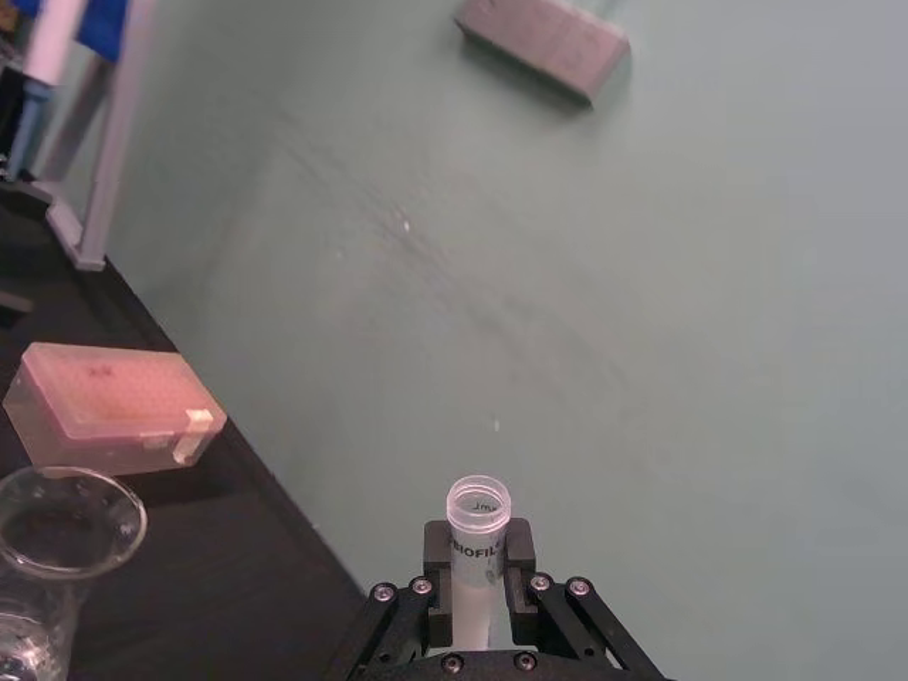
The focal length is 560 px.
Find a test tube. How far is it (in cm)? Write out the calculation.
Location: (477, 497)
Edge pixels: (451, 562), (502, 562)
Size in the image = 502 - 451 = 51 px
True size ≈ 1.4 cm
Distance = focal length · true size / size in the image = 560 · 1.4 / 51 = 15.4 cm
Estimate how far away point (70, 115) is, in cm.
59.1
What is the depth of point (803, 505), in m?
0.62
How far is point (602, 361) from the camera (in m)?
0.73
